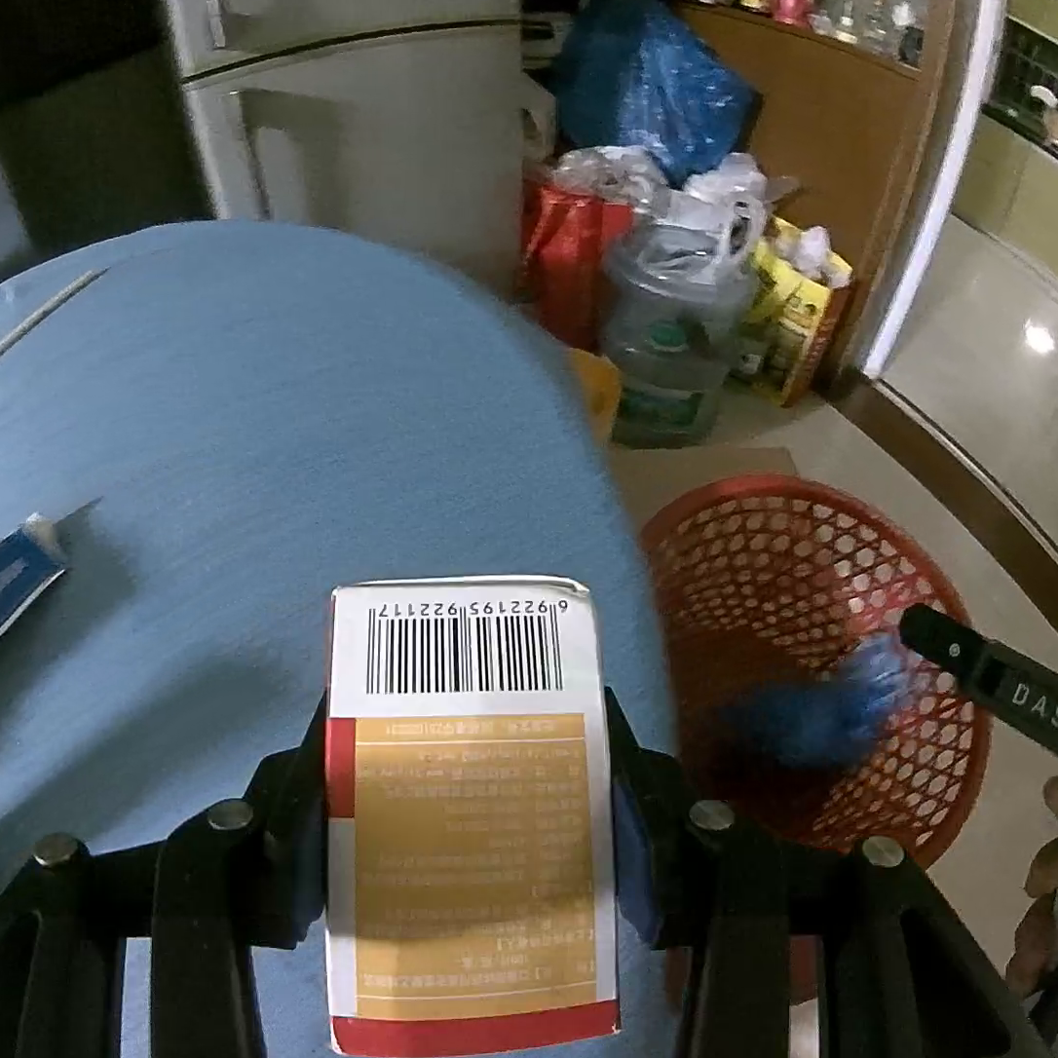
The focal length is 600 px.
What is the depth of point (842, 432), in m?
1.109
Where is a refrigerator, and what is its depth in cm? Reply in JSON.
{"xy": [417, 137], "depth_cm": 72.8}
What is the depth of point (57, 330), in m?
0.381
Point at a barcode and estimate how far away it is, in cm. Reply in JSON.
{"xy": [455, 652], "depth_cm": 9.9}
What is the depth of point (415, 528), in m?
0.247
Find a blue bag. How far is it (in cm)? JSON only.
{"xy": [634, 75], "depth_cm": 89.8}
